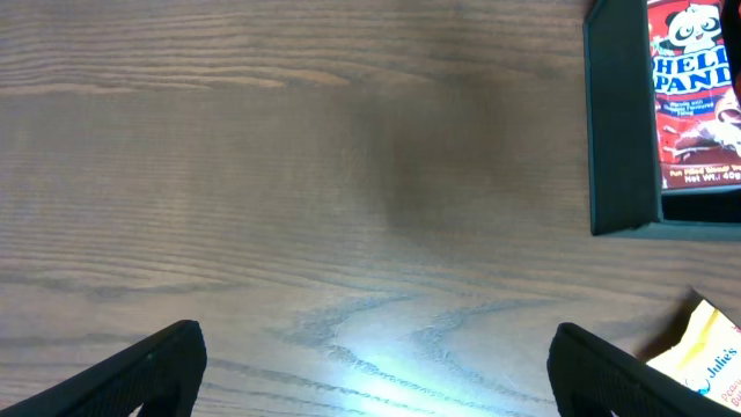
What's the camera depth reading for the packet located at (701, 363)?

~247 millimeters

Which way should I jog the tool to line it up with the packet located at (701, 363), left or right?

right

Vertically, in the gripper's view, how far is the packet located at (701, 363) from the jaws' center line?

down 129 millimeters

